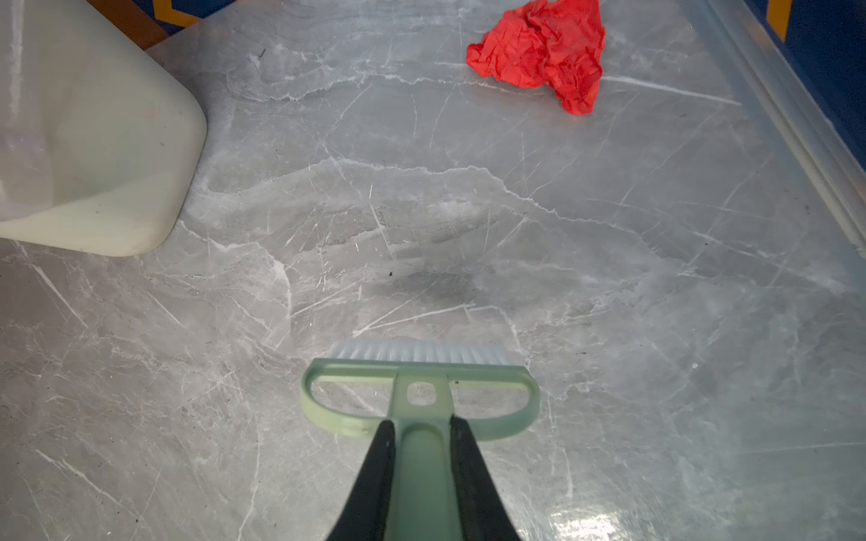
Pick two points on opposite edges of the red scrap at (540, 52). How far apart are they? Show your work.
Physical size ≈ 10.1 cm
Endpoints: (468, 46), (599, 58)
Size in the image = √((599 − 468)² + (58 − 46)²) = 132 px
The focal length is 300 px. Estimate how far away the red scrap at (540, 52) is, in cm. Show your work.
Depth = focal length × physical size / size in the image = 300 × 10.1 / 132 = 23.0 cm
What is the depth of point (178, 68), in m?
0.370
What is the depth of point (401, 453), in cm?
7.8
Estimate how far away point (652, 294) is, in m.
0.201
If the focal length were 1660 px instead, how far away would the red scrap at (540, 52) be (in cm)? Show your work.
Depth = focal length × physical size / size in the image = 1660 × 10.1 / 132 = 127.0 cm
